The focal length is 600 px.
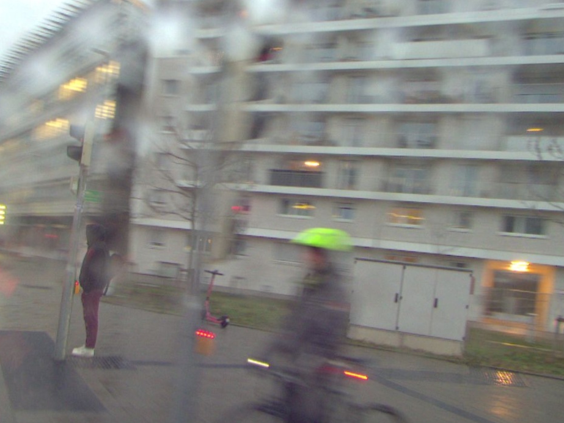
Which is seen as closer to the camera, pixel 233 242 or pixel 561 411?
pixel 233 242

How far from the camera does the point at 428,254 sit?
3971 centimetres

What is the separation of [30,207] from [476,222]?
4795 centimetres

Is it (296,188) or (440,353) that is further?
(296,188)

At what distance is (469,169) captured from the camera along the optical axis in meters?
39.6

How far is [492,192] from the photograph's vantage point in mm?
38355

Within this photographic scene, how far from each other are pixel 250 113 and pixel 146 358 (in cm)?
559

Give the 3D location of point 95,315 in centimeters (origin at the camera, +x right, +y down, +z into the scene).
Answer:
(-267, 142, 828)

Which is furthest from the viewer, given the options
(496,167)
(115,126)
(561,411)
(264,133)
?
(115,126)

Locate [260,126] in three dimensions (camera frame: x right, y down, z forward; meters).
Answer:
(-0.15, -0.55, 4.15)

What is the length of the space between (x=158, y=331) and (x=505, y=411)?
6.30 m

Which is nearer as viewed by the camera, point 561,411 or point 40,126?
point 561,411

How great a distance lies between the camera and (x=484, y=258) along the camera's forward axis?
3856 centimetres

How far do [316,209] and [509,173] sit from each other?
12.0 metres

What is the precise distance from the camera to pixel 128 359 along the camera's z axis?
835 centimetres

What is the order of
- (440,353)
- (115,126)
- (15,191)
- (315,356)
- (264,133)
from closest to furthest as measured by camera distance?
(315,356) → (264,133) → (440,353) → (115,126) → (15,191)

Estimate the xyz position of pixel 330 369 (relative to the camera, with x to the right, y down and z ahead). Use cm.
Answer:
(31, 98, 386)

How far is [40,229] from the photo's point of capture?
65063mm

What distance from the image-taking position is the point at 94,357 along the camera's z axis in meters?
8.28

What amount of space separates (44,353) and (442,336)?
867cm

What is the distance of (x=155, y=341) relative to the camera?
10.3 meters

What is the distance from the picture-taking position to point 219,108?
171 inches

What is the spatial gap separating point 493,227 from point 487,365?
87.9 ft
